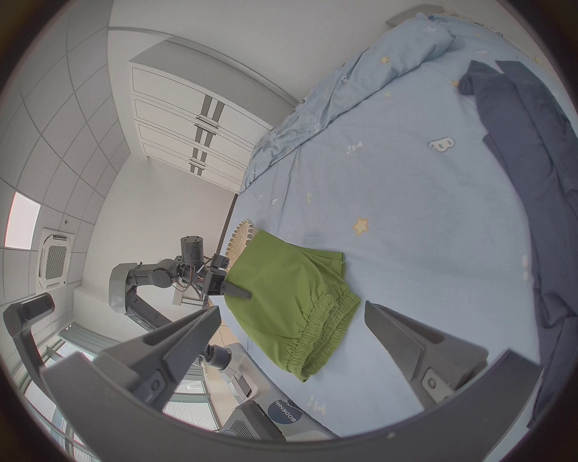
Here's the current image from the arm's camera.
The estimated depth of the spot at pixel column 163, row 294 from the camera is 258.2 centimeters.
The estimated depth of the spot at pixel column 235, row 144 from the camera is 147.5 centimeters.
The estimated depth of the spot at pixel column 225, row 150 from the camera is 158.6 centimeters.
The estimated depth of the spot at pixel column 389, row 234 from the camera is 24.6 centimeters.
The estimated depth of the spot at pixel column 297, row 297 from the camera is 29.1 centimeters.
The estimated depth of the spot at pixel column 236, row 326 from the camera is 58.2 centimeters.
